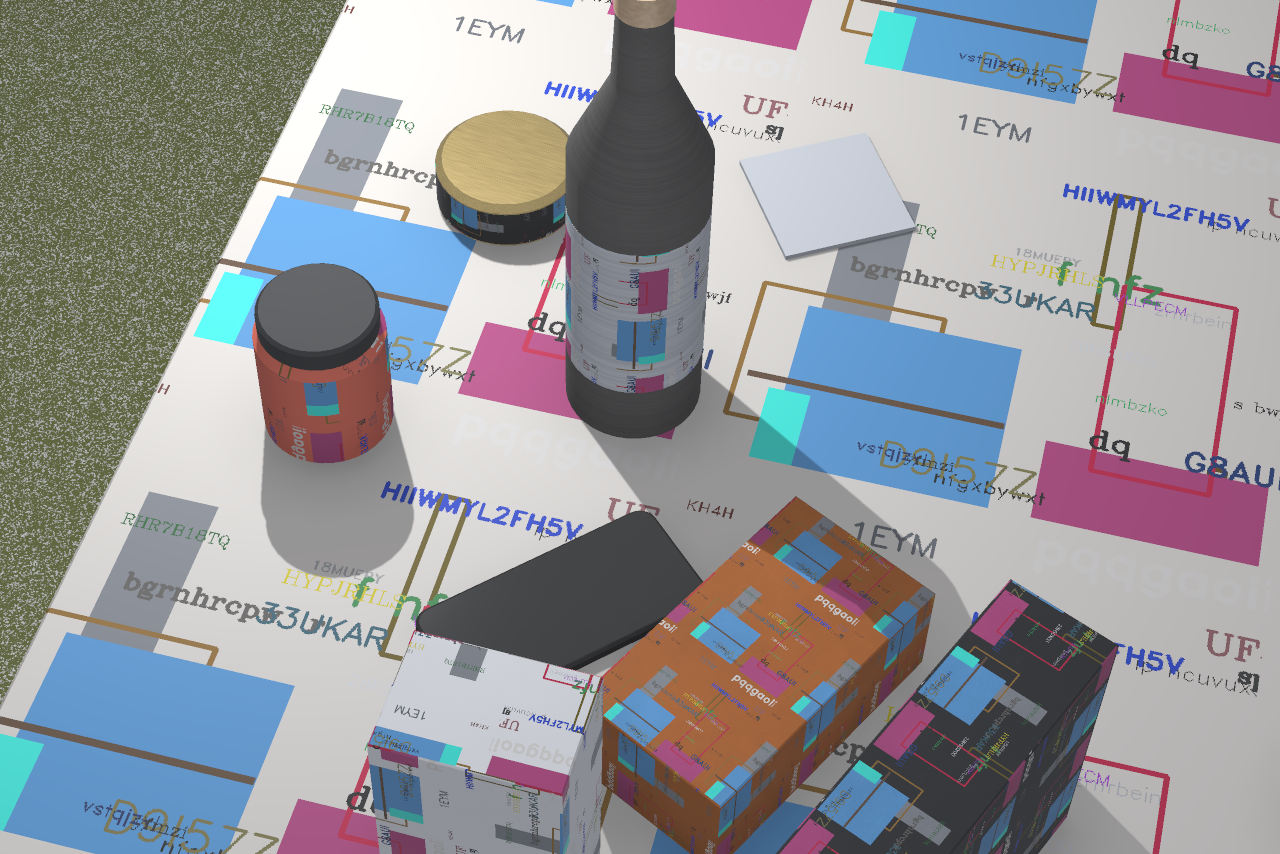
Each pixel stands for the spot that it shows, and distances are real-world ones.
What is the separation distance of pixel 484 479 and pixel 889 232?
0.976 feet

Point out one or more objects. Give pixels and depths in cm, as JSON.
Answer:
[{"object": "tile", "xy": [826, 195], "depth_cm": 152.1}, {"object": "jar", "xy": [323, 363], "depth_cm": 132.2}]

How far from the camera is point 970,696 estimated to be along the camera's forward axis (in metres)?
1.12

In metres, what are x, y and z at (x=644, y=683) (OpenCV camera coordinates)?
(0.002, 0.124, 1.231)

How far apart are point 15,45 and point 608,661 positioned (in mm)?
1612

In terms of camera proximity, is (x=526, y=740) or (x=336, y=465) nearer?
(x=526, y=740)

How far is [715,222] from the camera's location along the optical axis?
151.0 cm

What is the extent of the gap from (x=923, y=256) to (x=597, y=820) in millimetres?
450

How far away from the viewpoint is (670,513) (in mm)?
1375

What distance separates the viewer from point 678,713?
1221mm

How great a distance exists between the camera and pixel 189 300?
247.6 centimetres

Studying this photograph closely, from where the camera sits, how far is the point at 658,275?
1.30 metres

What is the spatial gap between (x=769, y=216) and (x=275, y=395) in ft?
1.09

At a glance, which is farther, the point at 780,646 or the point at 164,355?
the point at 164,355

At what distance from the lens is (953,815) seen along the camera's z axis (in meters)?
1.08

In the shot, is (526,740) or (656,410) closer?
(526,740)

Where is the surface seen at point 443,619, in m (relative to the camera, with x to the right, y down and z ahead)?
(-0.102, 0.100, 1.319)

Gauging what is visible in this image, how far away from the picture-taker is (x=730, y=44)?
1606 mm
